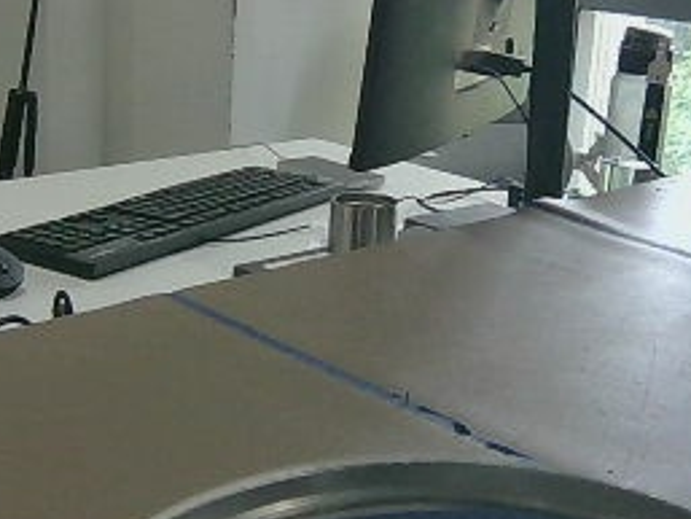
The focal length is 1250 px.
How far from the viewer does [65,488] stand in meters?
0.58

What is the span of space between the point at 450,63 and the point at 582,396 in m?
0.53

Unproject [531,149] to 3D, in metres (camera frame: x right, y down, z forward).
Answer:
(0.189, -0.113, 1.270)

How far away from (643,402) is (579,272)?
242 millimetres

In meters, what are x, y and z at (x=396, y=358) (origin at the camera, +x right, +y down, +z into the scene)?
(0.031, 0.060, 0.758)

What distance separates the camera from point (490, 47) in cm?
128.3

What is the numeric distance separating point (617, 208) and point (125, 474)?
67.4 centimetres

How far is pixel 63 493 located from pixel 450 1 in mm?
701

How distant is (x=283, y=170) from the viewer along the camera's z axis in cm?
160.1

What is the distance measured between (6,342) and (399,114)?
46.4cm

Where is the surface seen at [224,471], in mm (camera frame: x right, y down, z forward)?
(-58, 102, 605)

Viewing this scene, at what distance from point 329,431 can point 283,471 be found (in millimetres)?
63

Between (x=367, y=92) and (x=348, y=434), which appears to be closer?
(x=348, y=434)

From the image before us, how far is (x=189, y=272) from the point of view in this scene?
1201mm

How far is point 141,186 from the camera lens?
150.8cm

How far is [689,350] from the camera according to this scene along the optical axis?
0.80m

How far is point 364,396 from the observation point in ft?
2.30

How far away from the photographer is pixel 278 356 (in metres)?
0.75

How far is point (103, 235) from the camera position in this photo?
1.26m
